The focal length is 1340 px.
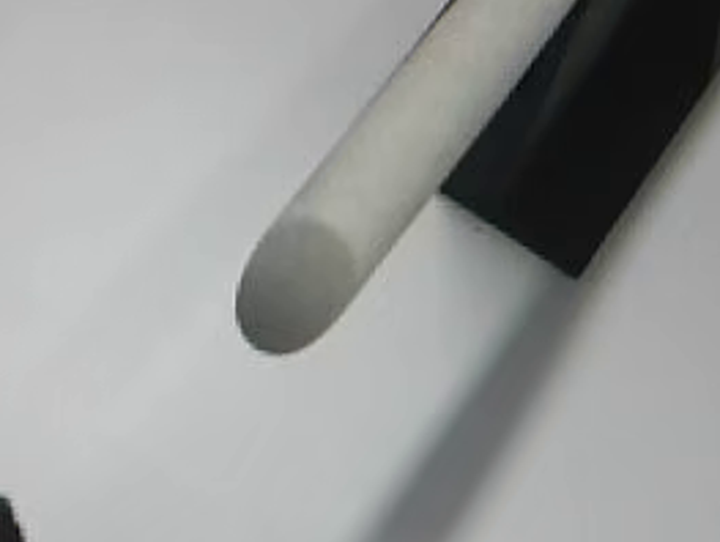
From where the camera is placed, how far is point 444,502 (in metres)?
0.35

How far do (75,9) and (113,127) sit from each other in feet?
0.13

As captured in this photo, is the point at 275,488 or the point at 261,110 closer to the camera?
the point at 275,488

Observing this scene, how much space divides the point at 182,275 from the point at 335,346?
0.05m

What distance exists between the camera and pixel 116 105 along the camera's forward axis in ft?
1.26

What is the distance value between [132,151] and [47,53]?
0.128ft

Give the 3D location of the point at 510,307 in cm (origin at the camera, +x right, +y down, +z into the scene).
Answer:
(4.2, 1.0, 37.0)

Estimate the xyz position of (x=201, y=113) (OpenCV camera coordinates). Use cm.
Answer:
(-4.5, -4.5, 38.5)

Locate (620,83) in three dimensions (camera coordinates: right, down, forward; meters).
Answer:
(0.075, -0.054, 0.388)

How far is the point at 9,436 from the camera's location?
35.1 cm

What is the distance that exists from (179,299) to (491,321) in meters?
0.09

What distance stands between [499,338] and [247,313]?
0.15 m

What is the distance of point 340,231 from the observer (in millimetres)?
221

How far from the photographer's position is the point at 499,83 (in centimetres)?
23.9

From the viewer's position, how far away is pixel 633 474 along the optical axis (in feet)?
1.17

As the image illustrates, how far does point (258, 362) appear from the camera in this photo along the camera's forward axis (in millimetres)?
361

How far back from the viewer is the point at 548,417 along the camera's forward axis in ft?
1.18

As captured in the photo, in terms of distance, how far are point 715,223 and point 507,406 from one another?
3.24 inches

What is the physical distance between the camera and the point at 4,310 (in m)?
0.36
